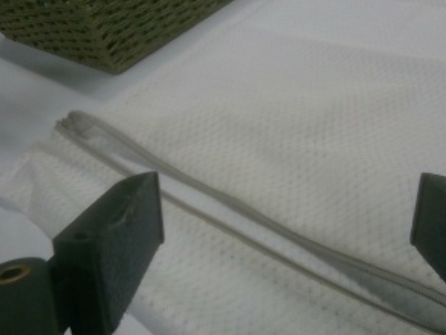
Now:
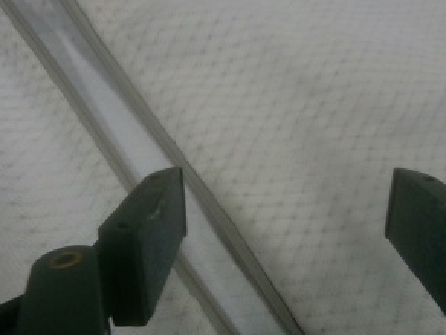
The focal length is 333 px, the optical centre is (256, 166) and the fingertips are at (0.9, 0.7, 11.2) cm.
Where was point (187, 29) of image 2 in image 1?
[185, 126]
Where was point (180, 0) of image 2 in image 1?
[176, 115]
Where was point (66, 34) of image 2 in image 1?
[116, 154]
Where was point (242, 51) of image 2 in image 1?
[216, 127]
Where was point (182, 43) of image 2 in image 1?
[185, 133]
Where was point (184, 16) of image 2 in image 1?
[181, 120]
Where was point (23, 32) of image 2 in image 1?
[97, 157]
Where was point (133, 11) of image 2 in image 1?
[154, 127]
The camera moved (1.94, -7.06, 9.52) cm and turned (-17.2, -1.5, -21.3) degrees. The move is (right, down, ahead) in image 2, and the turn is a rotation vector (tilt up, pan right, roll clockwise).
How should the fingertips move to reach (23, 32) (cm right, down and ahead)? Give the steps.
Match in image 1: (97, 157)
Lens distortion: small
With the camera's turn undone = (97, 157) rotated by (17.2, 1.5, 21.3) degrees = (129, -6)
Disparity in x = 129 - 23 = 106 px
Pixels from centre = 129 - 256 = -127 px
Depth = (focal length * move right - pixels from centre * move ahead) / disparity = (333 * 1.94 - (-127) * 9.52) / 106 = (646.02 - (-1209.04)) / 106 = 1855.06 / 106 = 17.5 cm
Right of the camera = (x - centre x) * depth / focal length = (23 - 256) * 17.5 / 333 = -12.2 cm
Down from the camera = (y - centre y) * depth / focal length = (32 - 166) * 17.5 / 333 = -7.0 cm
From the fingertips = (right, down, depth) - fingertips = (-12.2, -7.0, 17.5) - (0.9, 0.7, 11.2) = (-13.1, -7.7, 6.3) cm
Between the fingers? no
